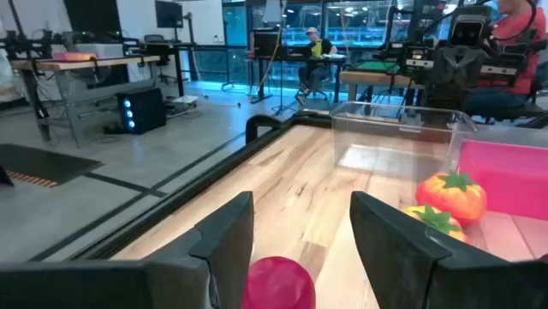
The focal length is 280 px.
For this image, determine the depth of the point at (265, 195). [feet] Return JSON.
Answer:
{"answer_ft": 1.5}
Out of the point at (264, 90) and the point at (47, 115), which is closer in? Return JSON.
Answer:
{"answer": "point at (47, 115)"}
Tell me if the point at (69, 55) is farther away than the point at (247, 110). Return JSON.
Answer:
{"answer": false}
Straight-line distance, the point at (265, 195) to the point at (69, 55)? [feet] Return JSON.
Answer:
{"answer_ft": 10.2}
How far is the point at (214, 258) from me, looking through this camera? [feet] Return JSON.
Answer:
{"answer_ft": 0.2}
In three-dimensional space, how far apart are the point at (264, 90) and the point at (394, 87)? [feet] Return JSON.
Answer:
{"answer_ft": 11.5}
